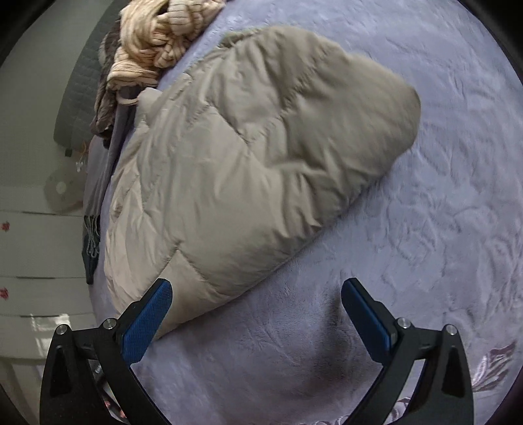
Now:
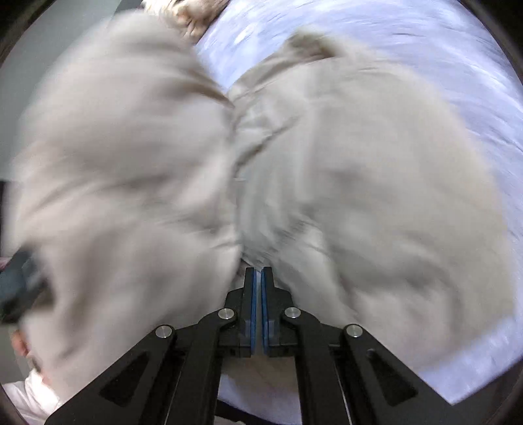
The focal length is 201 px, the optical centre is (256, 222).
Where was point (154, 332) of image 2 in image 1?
on the gripper
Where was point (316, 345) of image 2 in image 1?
on the gripper
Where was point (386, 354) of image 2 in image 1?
on the gripper
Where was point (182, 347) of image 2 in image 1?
on the gripper
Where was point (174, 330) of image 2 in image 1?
on the gripper
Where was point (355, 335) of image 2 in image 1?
on the gripper
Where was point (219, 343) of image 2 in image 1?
on the gripper
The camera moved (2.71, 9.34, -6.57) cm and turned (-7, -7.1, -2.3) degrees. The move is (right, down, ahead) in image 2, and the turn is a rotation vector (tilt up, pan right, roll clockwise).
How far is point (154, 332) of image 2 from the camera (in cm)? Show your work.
In image 1: it moves with the camera, so can't triangulate
Estimated depth ~ 6.4 cm
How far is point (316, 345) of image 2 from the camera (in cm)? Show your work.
In image 1: it moves with the camera, so can't triangulate
Estimated depth ~ 5.8 cm
